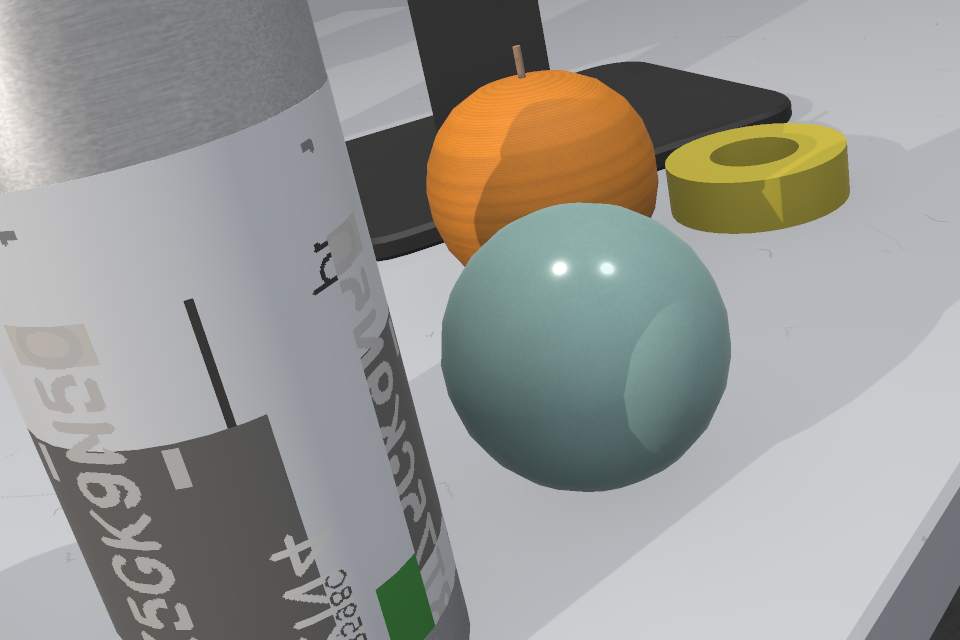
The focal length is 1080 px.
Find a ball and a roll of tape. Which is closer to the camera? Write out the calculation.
Ball: pixel (585, 347), depth ≈ 21.8 cm
Roll of tape: pixel (762, 187), depth ≈ 37.0 cm
Comparison: 21.8 < 37.0
Answer: ball
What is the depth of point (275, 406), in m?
0.17
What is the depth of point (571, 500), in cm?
25.5
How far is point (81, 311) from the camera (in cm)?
15.5
